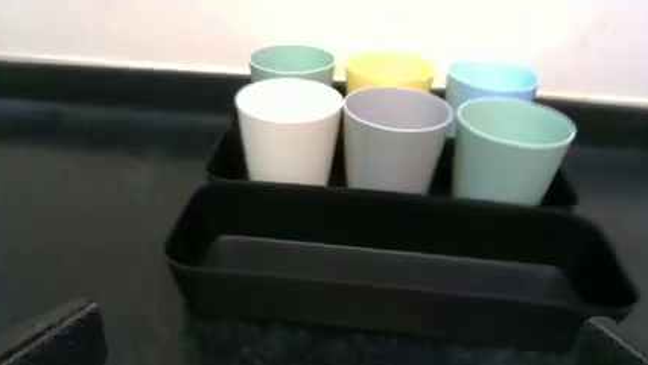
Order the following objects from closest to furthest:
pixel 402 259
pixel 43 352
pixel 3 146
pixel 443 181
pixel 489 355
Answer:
pixel 43 352
pixel 489 355
pixel 402 259
pixel 443 181
pixel 3 146

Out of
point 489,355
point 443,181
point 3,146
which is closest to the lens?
point 489,355

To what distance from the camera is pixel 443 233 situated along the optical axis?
35.4 cm

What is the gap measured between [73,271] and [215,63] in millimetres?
325

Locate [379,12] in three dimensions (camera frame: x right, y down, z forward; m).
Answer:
(0.061, -0.186, 0.541)

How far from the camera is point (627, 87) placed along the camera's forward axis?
562 mm

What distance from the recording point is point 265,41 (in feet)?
1.86

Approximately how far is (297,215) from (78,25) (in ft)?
1.32

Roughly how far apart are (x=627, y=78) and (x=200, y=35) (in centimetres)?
48.8

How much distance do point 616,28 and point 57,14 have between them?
24.65 inches

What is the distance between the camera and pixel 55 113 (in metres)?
0.56

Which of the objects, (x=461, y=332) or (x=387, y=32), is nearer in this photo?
(x=461, y=332)

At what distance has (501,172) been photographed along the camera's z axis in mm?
357

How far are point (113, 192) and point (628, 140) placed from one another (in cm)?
53.7

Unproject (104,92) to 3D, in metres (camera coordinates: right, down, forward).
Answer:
(-0.260, -0.107, 0.578)

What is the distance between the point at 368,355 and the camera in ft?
0.93

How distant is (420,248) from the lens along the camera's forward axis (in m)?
0.36

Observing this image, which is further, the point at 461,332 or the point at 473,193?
the point at 473,193

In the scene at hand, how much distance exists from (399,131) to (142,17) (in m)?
0.37

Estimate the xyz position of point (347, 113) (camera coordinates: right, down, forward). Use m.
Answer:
(0.018, -0.053, 0.378)

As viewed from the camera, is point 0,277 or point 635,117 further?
point 635,117

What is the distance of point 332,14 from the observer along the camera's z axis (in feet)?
1.79

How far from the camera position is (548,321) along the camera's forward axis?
0.28 metres
